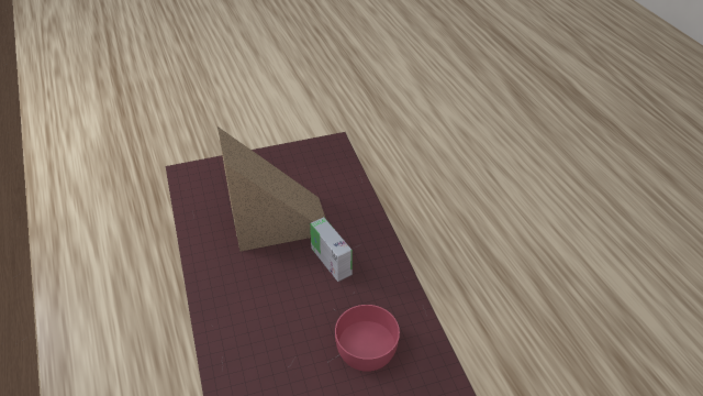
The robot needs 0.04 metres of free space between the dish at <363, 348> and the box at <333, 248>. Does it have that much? Yes.
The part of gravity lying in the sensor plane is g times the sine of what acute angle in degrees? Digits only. 46
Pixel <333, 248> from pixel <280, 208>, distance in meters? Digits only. 0.08
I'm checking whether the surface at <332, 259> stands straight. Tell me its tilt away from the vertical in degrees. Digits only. 1
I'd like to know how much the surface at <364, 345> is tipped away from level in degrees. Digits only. 0
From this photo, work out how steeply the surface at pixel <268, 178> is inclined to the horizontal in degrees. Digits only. 51
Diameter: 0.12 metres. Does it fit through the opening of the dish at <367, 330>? No.
